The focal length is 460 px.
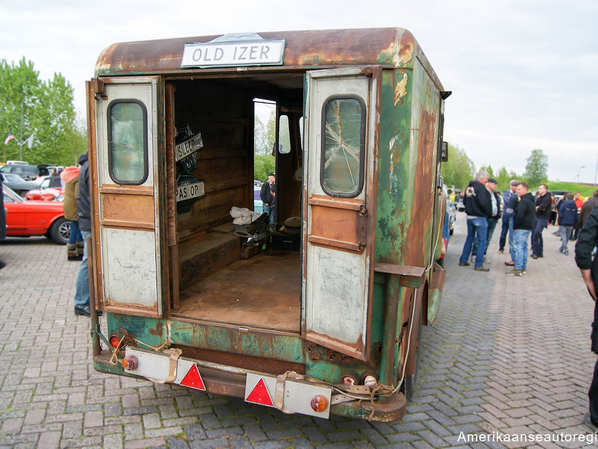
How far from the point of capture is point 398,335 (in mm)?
3122

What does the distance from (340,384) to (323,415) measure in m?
0.26

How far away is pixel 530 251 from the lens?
13.6m

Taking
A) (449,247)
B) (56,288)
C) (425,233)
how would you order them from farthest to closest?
(449,247) → (56,288) → (425,233)

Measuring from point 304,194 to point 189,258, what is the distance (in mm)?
1810

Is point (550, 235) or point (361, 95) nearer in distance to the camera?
point (361, 95)

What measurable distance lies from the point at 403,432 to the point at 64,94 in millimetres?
49328

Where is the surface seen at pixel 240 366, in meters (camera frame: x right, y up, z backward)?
(-0.44, -1.07, -3.49)

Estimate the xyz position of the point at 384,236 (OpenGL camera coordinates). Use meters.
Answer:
(0.57, -0.08, -3.03)

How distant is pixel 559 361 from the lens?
5.11 m

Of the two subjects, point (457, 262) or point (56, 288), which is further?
point (457, 262)

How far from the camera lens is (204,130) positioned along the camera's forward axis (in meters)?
5.30

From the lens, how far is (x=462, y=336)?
19.1ft

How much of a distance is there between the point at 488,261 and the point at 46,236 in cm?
1051

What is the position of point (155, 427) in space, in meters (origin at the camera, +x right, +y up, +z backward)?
(-1.10, -1.56, -3.55)

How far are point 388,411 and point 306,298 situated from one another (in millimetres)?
906

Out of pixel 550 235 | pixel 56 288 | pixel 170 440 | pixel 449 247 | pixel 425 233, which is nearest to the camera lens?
pixel 170 440

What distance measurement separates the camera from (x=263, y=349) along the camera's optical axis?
132 inches

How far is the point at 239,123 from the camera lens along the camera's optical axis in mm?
6144

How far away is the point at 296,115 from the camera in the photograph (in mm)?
6986

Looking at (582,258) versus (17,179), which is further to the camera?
(17,179)

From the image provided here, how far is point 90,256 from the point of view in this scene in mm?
3585

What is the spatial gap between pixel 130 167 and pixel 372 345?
87.0 inches
